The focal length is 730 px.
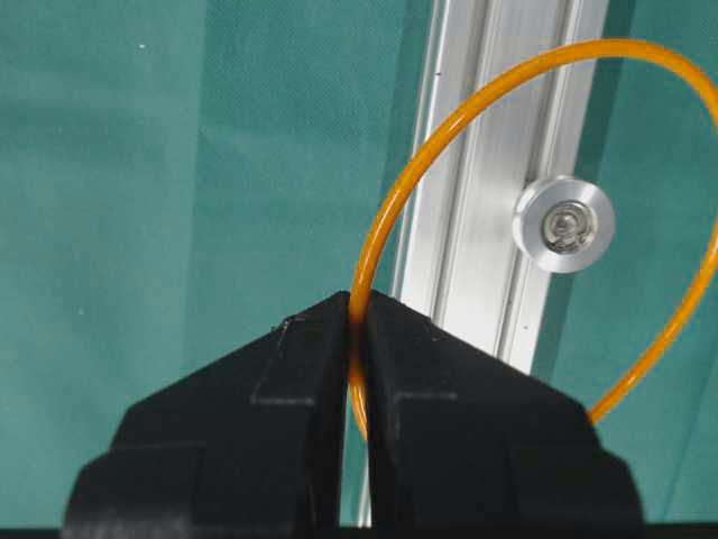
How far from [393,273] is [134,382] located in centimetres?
12.7

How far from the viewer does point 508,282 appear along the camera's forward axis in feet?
0.974

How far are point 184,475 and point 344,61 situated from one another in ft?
0.812

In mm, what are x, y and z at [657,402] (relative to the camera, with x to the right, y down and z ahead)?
(148, 59, 354)

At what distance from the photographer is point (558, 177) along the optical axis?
0.854ft

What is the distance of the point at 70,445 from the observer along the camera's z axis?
337mm

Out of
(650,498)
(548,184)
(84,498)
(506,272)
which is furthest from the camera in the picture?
(650,498)

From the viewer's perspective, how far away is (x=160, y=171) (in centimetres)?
30.1

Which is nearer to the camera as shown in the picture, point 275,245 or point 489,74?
point 489,74

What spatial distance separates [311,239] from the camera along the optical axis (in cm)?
31.5

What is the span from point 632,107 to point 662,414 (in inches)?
5.99

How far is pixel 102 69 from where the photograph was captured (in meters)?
0.288

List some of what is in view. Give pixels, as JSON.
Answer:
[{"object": "rubber", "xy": [449, 125]}]

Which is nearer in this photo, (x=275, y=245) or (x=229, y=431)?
(x=229, y=431)

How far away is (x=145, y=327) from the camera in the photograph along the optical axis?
321 millimetres

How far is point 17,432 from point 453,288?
0.686 feet

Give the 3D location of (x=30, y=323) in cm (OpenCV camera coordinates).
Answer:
(-14.1, 1.9, 31.7)

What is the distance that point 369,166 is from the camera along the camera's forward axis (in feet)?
1.005
